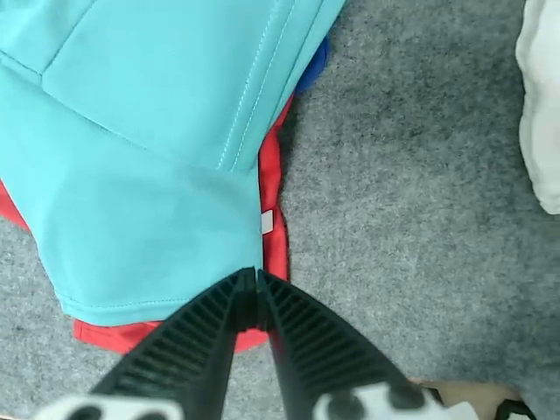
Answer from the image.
Give the depth of the teal shirt at (149, 149) relative to the camera. Measure in m. Digits only. Answer: 0.18
If I'm looking through this camera, how far away is the spot at pixel (168, 372)? Measure in m. Digits only. Answer: 0.08
Now find how far the teal shirt at (149, 149) is from the spot at pixel (168, 372). Measure in m. Digits only. Answer: 0.12
What's the depth of the spot at pixel (396, 363) in this frame? Measure in m. Digits only. Answer: 0.25
